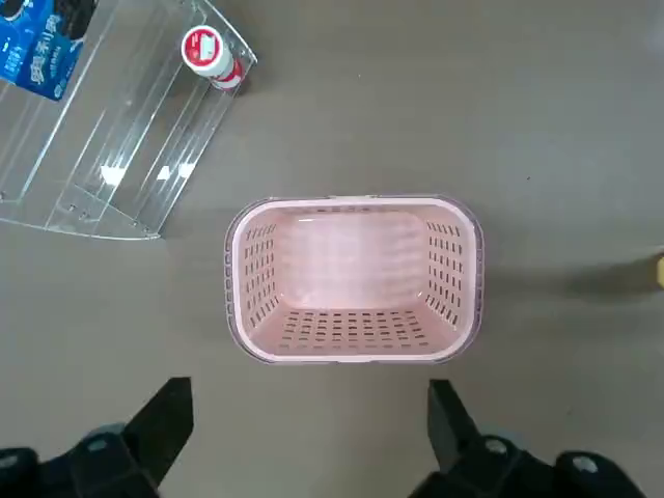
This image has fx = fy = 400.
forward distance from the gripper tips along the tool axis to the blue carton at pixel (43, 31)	23.5 centimeters
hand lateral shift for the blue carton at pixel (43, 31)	26.1 centimeters to the left
